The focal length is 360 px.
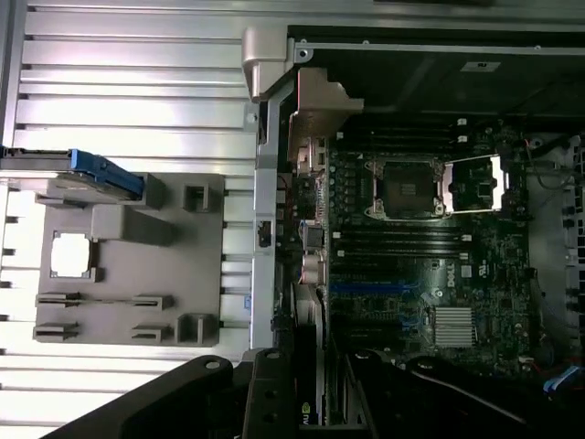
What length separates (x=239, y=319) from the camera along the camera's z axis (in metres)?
0.429

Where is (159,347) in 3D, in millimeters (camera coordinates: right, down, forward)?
(-157, 147, 425)

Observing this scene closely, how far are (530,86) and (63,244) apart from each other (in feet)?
1.750

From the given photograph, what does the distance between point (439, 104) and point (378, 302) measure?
0.775 feet

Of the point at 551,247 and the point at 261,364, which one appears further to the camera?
the point at 551,247

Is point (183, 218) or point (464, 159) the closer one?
point (464, 159)

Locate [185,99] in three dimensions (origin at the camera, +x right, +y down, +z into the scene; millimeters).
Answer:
(-136, -159, 457)

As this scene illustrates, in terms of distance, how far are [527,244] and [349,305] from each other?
0.727 ft

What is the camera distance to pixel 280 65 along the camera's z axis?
0.936ft

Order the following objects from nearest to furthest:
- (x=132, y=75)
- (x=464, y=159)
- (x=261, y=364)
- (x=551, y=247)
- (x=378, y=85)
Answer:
(x=261, y=364)
(x=378, y=85)
(x=464, y=159)
(x=551, y=247)
(x=132, y=75)

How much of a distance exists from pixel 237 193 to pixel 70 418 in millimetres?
331

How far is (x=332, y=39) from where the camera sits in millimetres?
285

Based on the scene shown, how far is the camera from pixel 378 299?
412mm

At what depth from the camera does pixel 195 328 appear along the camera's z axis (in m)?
0.405

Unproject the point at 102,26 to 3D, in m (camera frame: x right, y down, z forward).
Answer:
(-0.249, -0.260, 0.469)

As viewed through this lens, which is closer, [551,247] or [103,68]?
[551,247]

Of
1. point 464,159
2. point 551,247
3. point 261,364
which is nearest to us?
point 261,364

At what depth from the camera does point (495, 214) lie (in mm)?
420

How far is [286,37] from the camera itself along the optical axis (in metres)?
0.284

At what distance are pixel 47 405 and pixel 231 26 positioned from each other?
52.0 centimetres

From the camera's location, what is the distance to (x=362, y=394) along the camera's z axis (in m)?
0.089

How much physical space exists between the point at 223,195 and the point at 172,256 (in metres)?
0.096

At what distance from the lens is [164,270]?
0.429m
